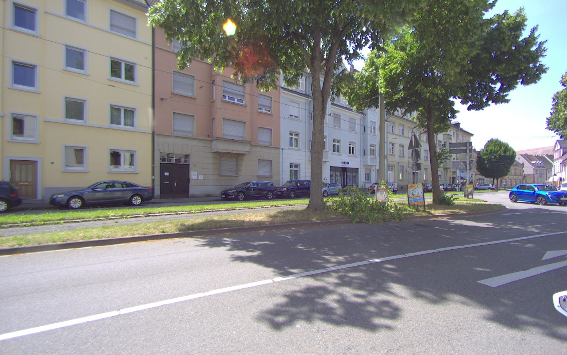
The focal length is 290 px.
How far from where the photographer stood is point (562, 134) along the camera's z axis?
28629mm

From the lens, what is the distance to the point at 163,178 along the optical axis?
22435 mm

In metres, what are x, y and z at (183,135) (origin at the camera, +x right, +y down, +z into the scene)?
(-8.21, -3.36, 23.29)

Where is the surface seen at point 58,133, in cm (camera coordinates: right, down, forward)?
(-1395, -274, 1785)

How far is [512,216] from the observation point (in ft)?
40.4

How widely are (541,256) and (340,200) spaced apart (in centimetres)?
648

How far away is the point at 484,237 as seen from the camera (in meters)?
7.77

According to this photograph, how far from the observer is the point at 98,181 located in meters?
19.3

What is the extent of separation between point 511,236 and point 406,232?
286cm

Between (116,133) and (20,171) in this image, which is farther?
(116,133)

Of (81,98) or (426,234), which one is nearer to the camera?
(426,234)

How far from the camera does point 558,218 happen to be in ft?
39.1

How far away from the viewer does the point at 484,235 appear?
805cm

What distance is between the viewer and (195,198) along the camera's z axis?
75.8ft

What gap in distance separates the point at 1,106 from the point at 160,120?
28.4ft

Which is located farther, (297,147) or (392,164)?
(392,164)

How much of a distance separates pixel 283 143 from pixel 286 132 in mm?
1404

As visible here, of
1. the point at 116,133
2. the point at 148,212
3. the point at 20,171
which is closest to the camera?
the point at 148,212

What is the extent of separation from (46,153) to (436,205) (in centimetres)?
2253

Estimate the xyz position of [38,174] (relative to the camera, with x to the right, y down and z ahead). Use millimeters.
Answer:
(-14681, -315, 17301)

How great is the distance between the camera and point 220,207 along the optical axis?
14.6 m

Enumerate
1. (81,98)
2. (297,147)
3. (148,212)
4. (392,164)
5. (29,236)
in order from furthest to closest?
(392,164)
(297,147)
(81,98)
(148,212)
(29,236)

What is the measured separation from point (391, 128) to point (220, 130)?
3388 centimetres
